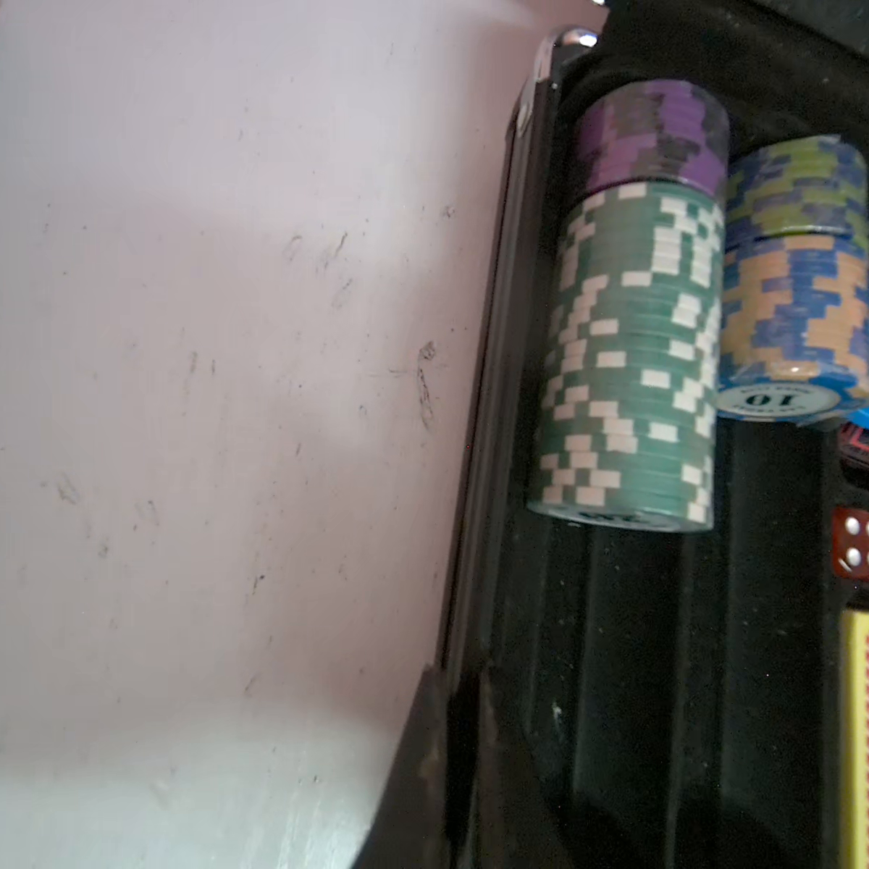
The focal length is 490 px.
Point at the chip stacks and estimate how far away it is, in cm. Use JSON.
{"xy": [623, 353], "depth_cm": 10.0}
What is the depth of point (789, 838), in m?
0.120
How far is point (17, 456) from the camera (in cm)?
10.9
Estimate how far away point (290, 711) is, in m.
0.115
